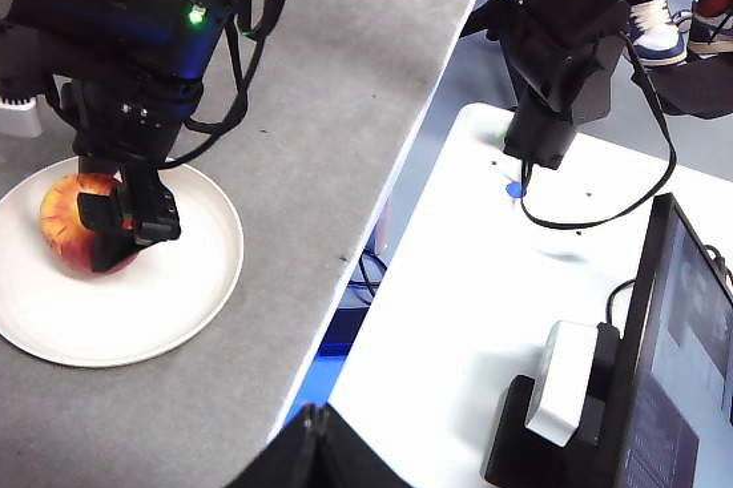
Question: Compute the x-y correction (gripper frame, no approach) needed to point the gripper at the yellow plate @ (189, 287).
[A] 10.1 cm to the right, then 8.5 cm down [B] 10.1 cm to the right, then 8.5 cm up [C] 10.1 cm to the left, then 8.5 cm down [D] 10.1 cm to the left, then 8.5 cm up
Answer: [C]

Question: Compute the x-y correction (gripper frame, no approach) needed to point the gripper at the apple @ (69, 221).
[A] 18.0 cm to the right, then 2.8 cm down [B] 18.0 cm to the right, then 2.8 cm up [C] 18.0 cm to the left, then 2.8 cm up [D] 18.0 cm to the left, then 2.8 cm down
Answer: [D]

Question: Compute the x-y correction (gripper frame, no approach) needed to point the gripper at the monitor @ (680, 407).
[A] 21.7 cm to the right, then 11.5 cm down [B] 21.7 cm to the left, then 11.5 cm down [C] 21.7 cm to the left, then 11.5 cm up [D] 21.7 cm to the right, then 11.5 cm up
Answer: [A]

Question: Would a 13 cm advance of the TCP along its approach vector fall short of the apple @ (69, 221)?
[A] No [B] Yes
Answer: [B]

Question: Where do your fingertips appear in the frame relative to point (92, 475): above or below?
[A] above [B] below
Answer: [A]

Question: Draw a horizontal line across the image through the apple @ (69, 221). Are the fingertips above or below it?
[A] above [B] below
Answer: [B]

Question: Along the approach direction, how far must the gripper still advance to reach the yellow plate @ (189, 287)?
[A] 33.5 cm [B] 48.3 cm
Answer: [A]

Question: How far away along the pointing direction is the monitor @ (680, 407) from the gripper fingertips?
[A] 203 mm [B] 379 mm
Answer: [A]

